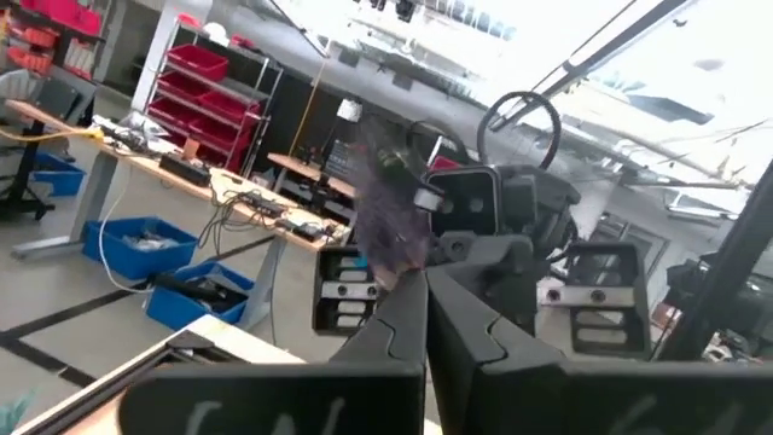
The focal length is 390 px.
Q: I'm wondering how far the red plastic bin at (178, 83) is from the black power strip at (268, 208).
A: 347.1 cm
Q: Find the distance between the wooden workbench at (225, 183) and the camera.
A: 222.2 cm
